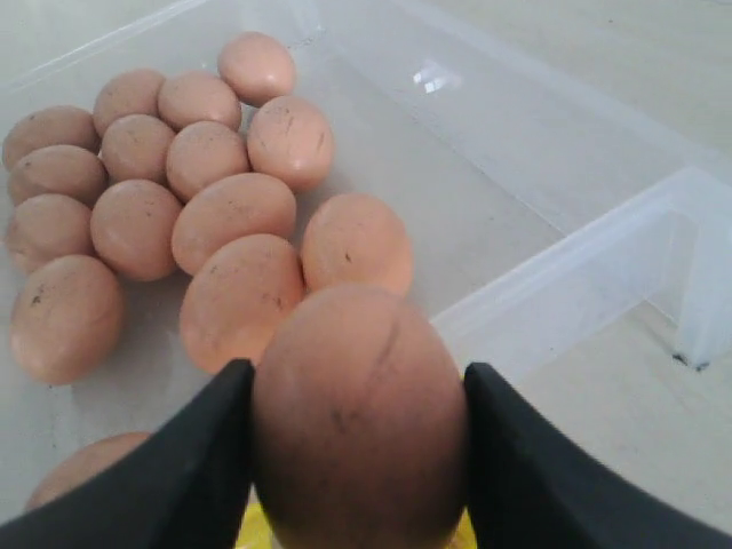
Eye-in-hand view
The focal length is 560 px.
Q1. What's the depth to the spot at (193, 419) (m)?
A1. 0.091

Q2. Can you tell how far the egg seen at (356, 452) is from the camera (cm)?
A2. 8.9

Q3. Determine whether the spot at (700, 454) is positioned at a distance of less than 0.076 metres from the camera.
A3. no

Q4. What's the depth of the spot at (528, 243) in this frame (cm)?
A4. 24.7

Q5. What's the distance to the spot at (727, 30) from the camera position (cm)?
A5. 32.8

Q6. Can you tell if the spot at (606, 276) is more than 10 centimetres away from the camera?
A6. yes

